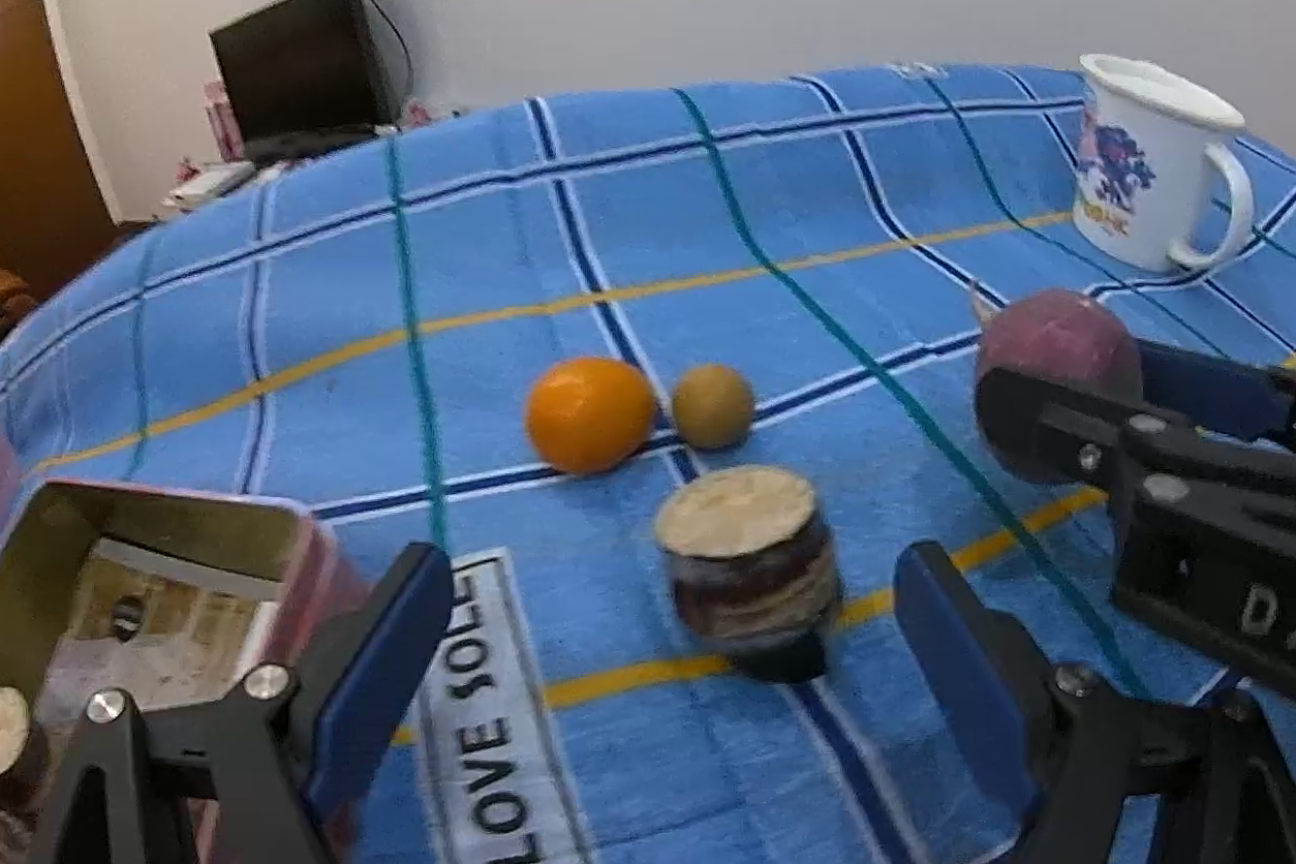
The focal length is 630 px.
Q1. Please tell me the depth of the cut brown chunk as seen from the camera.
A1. 4.9 inches

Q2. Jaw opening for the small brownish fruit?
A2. 1.0 inches

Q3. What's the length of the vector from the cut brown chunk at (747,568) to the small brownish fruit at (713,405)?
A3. 2.9 inches

